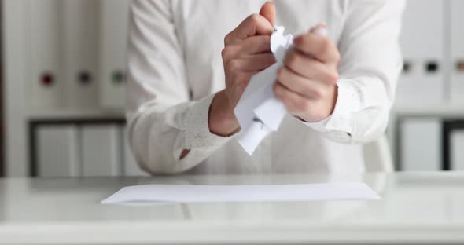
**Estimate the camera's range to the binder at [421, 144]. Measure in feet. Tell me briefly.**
I'd say 6.9 ft.

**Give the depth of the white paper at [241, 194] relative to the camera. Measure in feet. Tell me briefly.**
The white paper at [241, 194] sits about 4.1 ft away.

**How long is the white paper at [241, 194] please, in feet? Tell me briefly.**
Looks like 1.0 ft.

